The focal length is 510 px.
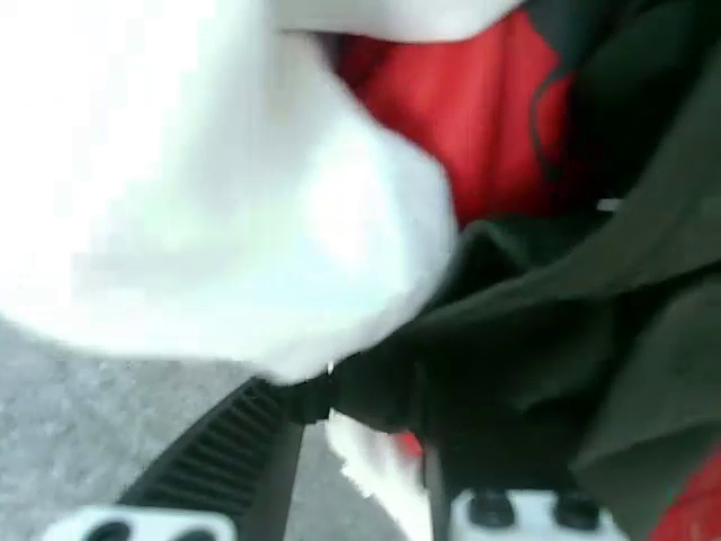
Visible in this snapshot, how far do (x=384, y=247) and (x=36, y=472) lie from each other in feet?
0.812

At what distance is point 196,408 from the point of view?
0.256 m

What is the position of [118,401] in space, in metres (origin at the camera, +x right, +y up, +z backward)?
(-0.114, -0.067, -0.254)

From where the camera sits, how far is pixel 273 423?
0.101 meters

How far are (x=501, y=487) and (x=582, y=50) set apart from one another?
0.088 metres

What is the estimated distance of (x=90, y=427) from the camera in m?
0.255

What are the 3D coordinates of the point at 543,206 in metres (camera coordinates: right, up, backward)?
(0.046, 0.014, -0.122)

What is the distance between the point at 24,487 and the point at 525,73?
29.0 centimetres

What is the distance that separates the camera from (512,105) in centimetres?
11.1

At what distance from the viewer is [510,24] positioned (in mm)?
105

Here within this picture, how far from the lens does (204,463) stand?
88 millimetres

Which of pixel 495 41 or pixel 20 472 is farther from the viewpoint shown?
pixel 20 472

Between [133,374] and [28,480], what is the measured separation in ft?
0.249

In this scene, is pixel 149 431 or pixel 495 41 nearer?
pixel 495 41

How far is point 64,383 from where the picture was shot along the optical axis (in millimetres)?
252

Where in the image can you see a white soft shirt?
(224,203)

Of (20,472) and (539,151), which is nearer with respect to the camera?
(539,151)

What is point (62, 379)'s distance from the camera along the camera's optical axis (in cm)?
25.1
